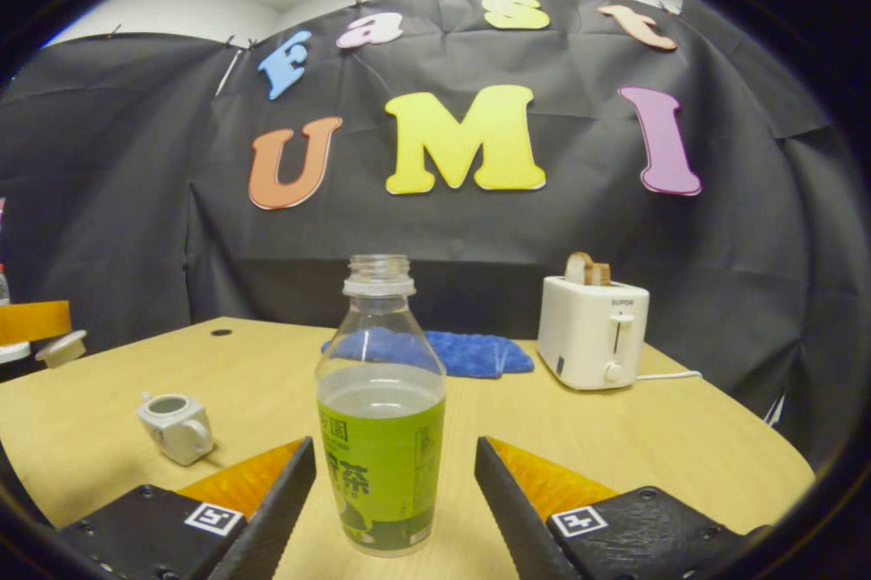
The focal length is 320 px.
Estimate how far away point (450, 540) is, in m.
0.159
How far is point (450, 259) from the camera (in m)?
0.628
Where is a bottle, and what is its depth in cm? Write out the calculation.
Position in the image: (378, 373)
Edges: (318, 406), (444, 406)
Size in the image = 444 - 318 = 126 px
Physical size ≈ 5.0 cm
Depth = focal length * physical size / size in the image = 320 * 5.0 / 126 = 12.7 cm
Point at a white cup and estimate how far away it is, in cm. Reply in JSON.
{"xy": [173, 413], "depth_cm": 21.2}
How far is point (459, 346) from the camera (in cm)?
55.3
